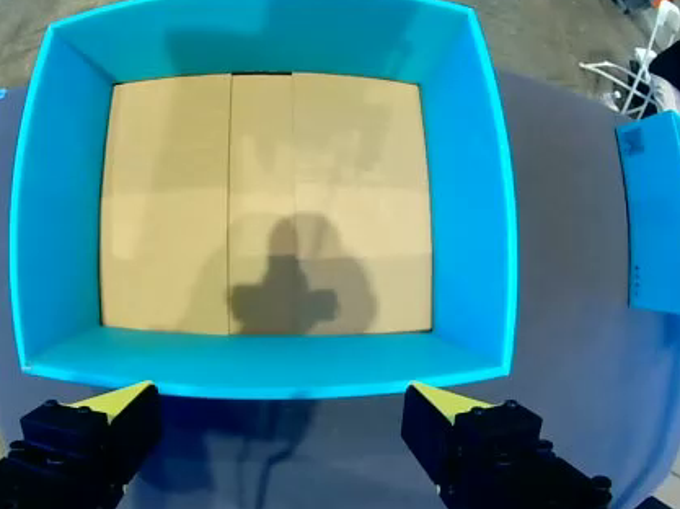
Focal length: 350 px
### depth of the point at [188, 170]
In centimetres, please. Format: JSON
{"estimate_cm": 31.8}

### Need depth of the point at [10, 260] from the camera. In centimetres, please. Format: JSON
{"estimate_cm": 16.6}

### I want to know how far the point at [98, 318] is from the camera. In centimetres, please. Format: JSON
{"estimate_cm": 29.7}

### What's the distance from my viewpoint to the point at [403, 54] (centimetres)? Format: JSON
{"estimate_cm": 30.0}

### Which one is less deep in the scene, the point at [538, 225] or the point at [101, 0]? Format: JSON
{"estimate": "point at [538, 225]"}

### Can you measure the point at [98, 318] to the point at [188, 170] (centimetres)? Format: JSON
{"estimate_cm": 18.8}

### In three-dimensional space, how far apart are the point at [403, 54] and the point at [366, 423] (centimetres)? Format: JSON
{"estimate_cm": 38.9}

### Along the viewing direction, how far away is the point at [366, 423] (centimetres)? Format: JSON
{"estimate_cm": 35.3}

